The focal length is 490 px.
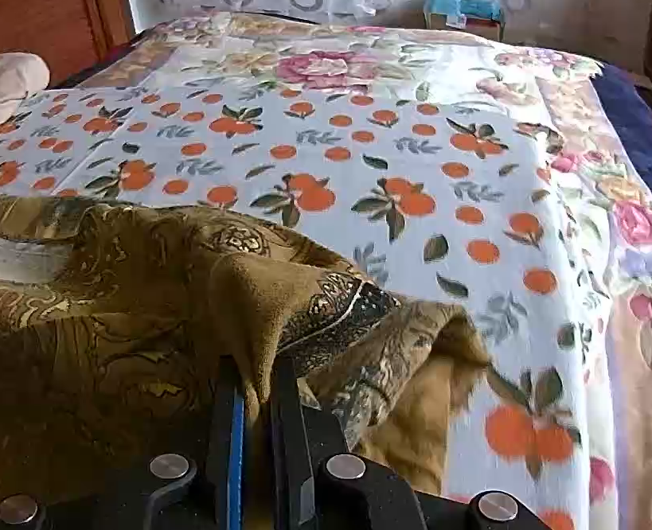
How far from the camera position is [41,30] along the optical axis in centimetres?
108.3

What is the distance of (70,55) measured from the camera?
1211 millimetres

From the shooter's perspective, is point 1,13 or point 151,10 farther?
point 151,10

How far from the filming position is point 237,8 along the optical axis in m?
2.043

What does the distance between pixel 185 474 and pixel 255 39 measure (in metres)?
1.439

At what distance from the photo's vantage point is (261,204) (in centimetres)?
30.3

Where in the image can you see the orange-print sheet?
[336, 164]

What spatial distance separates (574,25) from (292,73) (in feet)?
4.556

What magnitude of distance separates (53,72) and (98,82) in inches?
8.51

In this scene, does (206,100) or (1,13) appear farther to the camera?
(1,13)

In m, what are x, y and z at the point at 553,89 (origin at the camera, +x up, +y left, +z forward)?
(0.413, -0.562, 1.085)

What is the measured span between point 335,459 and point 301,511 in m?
0.011

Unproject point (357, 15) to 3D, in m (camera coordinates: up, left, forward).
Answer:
(1.061, -0.164, 1.982)

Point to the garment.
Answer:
(58,308)

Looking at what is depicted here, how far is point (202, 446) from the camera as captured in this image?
8.2cm

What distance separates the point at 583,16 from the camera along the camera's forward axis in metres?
1.713

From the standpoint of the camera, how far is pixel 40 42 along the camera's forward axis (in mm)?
1091

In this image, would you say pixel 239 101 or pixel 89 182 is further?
pixel 239 101

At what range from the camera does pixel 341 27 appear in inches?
55.67
